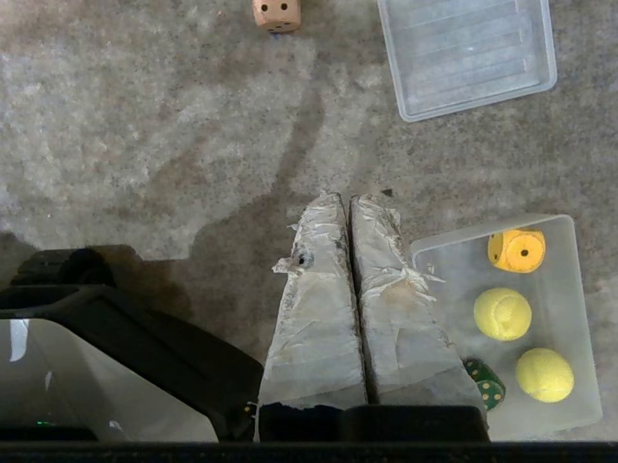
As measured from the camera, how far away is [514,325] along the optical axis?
49.2cm

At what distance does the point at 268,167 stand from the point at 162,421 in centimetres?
31.4

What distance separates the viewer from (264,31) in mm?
501

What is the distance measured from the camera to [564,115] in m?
0.499

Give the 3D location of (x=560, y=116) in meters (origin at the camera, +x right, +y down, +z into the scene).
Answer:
(0.305, -0.141, 0.500)

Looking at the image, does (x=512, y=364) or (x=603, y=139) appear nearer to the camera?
(x=603, y=139)

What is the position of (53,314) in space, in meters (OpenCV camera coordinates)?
(-0.196, 0.064, 0.313)

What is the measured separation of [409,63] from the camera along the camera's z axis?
1.627ft

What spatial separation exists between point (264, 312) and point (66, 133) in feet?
1.157

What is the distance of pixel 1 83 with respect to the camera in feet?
1.741

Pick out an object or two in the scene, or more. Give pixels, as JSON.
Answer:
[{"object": "clear box", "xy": [580, 309]}]

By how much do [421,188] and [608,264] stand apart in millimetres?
265

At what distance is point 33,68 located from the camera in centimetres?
52.5

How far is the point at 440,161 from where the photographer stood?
1.697 ft

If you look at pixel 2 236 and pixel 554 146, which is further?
pixel 2 236

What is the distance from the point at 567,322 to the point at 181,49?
0.581m

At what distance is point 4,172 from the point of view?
0.553 meters

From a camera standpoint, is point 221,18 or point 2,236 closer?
point 221,18
